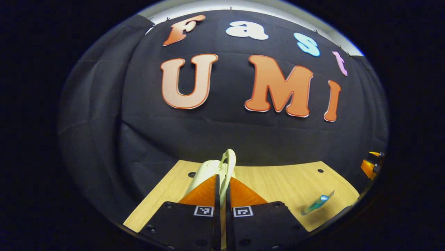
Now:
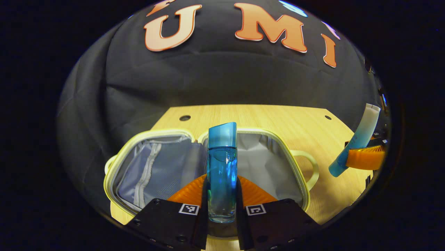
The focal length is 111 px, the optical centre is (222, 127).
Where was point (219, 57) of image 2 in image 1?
[228, 127]
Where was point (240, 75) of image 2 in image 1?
[244, 143]
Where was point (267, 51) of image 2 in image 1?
[271, 122]
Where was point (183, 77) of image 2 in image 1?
[196, 139]
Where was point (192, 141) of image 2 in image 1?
hidden
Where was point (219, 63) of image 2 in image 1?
[227, 133]
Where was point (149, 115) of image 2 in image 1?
[158, 161]
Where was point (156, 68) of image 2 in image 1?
[172, 125]
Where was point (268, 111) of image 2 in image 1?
[264, 173]
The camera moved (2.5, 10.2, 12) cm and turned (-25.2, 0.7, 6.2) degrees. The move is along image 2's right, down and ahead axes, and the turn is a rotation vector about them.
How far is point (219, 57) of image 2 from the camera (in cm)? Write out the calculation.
Match in image 1: (228, 127)
Lens distortion: too large to triangulate
Depth ≈ 39.6 cm
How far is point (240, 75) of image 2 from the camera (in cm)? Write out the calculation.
Match in image 1: (244, 143)
Lens distortion: too large to triangulate
Depth ≈ 46.1 cm
